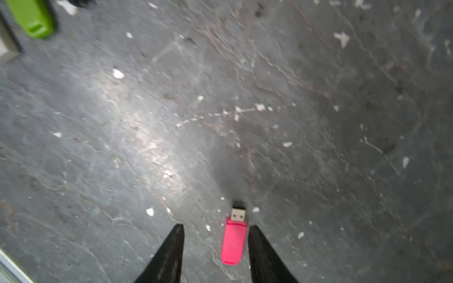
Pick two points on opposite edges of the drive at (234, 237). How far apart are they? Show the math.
Physical size ≈ 5.7 cm
Edges: (230, 264), (239, 207)
Size in pixels = √((239 - 230)² + (264 - 207)²) = 58 px
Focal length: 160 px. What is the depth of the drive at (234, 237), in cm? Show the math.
Depth = focal length × physical size / size in pixels = 160 × 5.7 / 58 = 15.7 cm
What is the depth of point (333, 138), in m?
0.134
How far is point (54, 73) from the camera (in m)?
0.123
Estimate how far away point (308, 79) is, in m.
0.124
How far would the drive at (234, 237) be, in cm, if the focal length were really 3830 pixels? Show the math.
Depth = focal length × physical size / size in pixels = 3830 × 5.7 / 58 = 376.4 cm
